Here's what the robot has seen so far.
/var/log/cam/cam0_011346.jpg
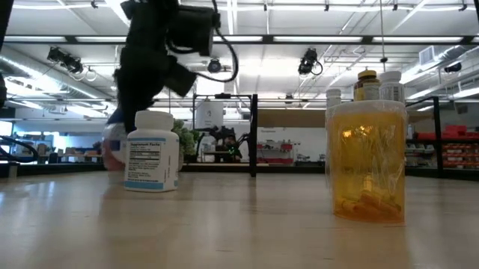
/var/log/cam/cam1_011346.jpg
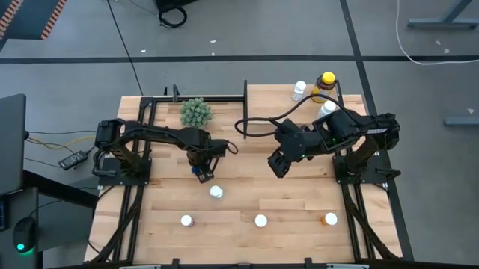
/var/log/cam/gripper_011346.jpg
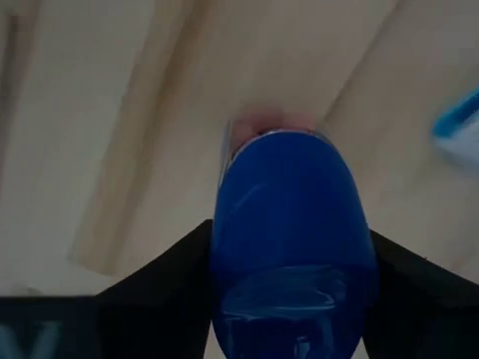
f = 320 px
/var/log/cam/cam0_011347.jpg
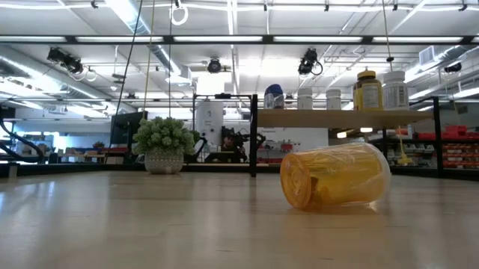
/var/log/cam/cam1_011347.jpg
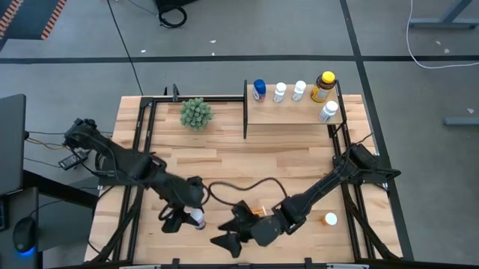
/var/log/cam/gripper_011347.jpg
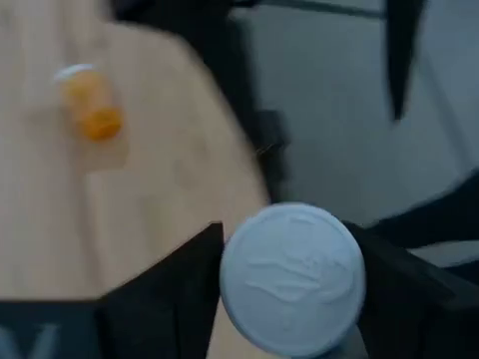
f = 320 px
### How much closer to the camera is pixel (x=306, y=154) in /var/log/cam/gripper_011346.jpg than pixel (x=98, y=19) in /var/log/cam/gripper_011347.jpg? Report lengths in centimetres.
32.3 cm

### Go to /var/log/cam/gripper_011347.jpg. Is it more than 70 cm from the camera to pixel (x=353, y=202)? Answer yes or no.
Yes

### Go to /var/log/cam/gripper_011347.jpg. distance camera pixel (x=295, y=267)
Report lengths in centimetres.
8.9 cm

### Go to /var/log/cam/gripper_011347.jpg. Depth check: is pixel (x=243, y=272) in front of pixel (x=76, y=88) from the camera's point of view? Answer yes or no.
Yes

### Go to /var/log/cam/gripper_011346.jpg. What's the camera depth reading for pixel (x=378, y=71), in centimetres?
15.8 cm

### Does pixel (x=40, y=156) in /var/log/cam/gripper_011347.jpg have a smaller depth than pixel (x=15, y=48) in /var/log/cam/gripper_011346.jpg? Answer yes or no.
No

